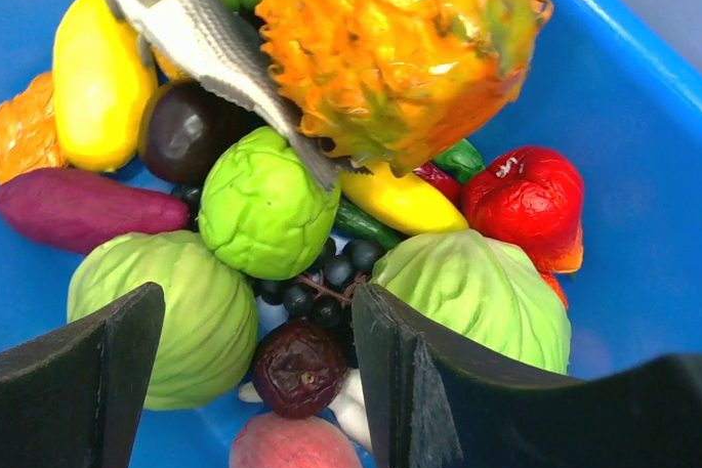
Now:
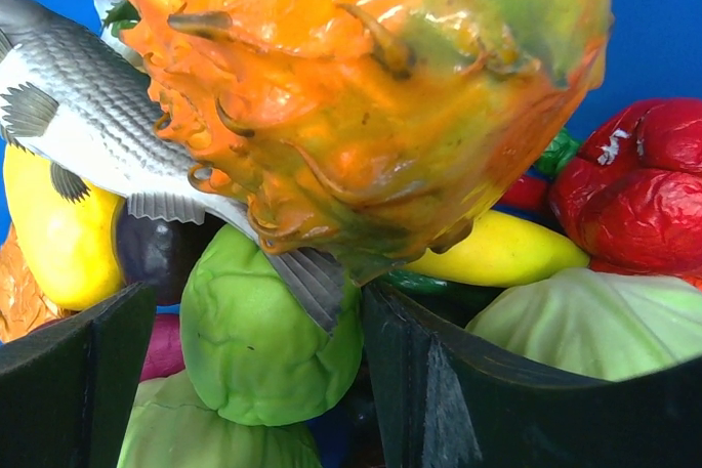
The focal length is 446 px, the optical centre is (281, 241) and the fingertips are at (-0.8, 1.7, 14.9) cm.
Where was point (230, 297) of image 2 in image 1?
[265, 166]
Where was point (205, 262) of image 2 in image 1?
[246, 143]
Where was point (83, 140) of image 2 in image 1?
[179, 25]
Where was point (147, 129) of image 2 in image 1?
[227, 36]
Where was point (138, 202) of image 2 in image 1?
[209, 81]
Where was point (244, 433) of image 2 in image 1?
[226, 274]
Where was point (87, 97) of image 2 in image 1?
out of view
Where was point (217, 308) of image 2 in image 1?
[252, 172]
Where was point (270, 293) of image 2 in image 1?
[294, 172]
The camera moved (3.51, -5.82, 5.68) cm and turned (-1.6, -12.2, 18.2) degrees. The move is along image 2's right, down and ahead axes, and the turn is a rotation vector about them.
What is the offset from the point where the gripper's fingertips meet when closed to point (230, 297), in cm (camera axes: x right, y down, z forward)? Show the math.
In image 1: (265, 166)
Lens distortion: small
Corrected for the turn = (265, 166) rotated by (1.6, 12.2, -18.2) degrees = (334, 146)
Shift in y = 146 - 297 = -151 px
Pixels from centre = 146 - 241 = -95 px
Depth = (focal length * move down - pixels from centre * move ahead) / shift = (446 * (-5.82) - (-95) * 5.68) / (-151) = (-2595.72 - (-539.6)) / (-151) = -2056.12 / (-151) = 13.6 cm
Right of the camera = (x - centre x) * depth / focal length = (230 - 281) * 13.6 / 446 = -1.6 cm
Down from the camera = (y - centre y) * depth / focal length = (297 - 241) * 13.6 / 446 = 1.7 cm
From the fingertips = (right, down, depth) - fingertips = (-1.6, 1.7, 13.6) - (-0.8, 1.7, 14.9) = (-0.8, 0.0, -1.3) cm
Between the fingers? maybe
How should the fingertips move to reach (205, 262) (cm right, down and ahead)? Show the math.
In image 1: (246, 143)
Lens distortion: small
Corrected for the turn = (246, 143) rotated by (1.6, 12.2, -18.2) degrees = (309, 131)
Shift in y = 131 - 262 = -131 px
Pixels from centre = 131 - 241 = -110 px
Depth = (focal length * move down - pixels from centre * move ahead) / shift = (446 * (-5.82) - (-110) * 5.68) / (-131) = (-2595.72 - (-624.8)) / (-131) = -1970.92 / (-131) = 15.0 cm
Right of the camera = (x - centre x) * depth / focal length = (205 - 281) * 15.0 / 446 = -2.6 cm
Down from the camera = (y - centre y) * depth / focal length = (262 - 241) * 15.0 / 446 = 0.7 cm
From the fingertips = (right, down, depth) - fingertips = (-2.6, 0.7, 15.0) - (-0.8, 1.7, 14.9) = (-1.8, -1.0, 0.1) cm
Between the fingers? maybe
